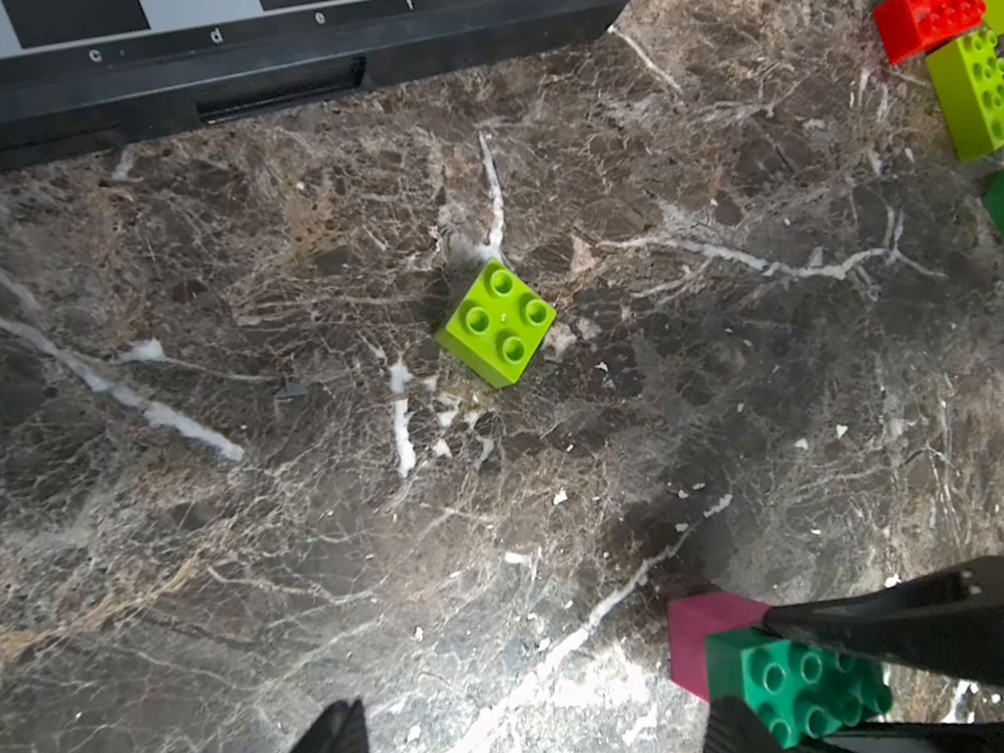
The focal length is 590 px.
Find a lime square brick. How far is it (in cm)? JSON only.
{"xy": [502, 317], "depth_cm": 21.1}
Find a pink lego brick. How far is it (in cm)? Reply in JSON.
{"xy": [711, 612], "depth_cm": 22.8}
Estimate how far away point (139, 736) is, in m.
0.17
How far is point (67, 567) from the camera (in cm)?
17.2
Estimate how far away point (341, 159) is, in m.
0.21
